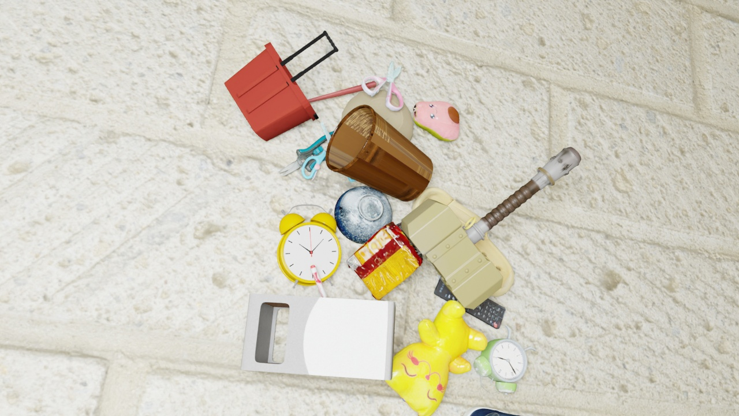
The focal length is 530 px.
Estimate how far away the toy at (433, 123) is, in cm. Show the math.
Edges: (413, 121), (459, 121)
Actual size across the line of sight ≈ 9.5 cm
Apparent size = 459 − 413 = 46 px
Depth = focal length × actual size / apparent size = 530 × 9.5 / 46 = 109.5 cm
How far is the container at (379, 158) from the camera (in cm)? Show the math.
Edges: (334, 130), (432, 173)
Actual size across the line of sight ≈ 19.8 cm
Apparent size = √((432 − 334)² + (173 − 130)²) = 107 px
Depth = focal length × actual size / apparent size = 530 × 19.8 / 107 = 98.1 cm
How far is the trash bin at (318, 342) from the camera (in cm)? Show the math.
Edges: (244, 332), (393, 340)
Actual size across the line of sight ≈ 24.0 cm
Apparent size = √((393 − 244)² + (340 − 332)²) = 149 px
Depth = focal length × actual size / apparent size = 530 × 24.0 / 149 = 85.4 cm
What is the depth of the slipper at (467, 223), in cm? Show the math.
Edges: (424, 190), (513, 284)
Actual size across the line of sight ≈ 25.3 cm
Apparent size = √((513 − 424)² + (284 − 190)²) = 129 px
Depth = focal length × actual size / apparent size = 530 × 25.3 / 129 = 103.9 cm
